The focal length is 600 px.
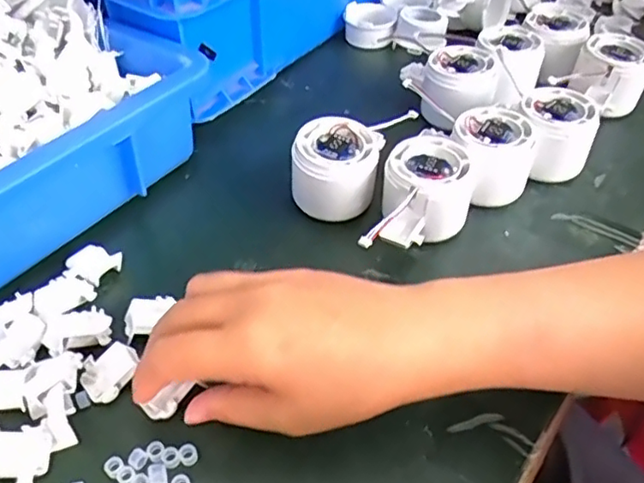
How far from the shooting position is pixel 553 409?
309mm

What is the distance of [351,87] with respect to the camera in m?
0.552

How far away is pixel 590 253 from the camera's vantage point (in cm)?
41.0

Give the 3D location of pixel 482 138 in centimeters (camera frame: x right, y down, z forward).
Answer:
(11.0, -7.1, 41.3)

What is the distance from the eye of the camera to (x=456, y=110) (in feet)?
1.609

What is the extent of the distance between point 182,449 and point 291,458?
0.181 ft

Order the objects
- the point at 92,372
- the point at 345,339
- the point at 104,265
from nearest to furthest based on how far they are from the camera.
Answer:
the point at 345,339, the point at 92,372, the point at 104,265

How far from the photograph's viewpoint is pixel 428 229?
0.398 metres

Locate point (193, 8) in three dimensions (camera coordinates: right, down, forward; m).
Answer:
(-0.092, -0.167, 0.433)

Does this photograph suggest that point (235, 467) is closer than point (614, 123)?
Yes

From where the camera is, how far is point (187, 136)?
46.1 centimetres

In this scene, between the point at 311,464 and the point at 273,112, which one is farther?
the point at 273,112

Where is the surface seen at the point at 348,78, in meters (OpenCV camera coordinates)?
(0.025, -0.153, 0.565)

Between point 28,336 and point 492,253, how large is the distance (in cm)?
29.4

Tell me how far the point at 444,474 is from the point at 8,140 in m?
0.328

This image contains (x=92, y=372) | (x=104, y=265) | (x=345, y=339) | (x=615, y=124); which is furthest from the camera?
(x=615, y=124)

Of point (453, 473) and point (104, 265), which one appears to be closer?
point (453, 473)

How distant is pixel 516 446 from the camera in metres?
0.306

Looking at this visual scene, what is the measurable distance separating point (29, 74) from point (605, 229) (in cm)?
41.7

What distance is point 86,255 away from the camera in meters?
0.392

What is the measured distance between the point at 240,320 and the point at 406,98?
30.5 centimetres

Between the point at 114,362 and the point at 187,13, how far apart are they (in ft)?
0.822

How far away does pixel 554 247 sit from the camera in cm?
41.3
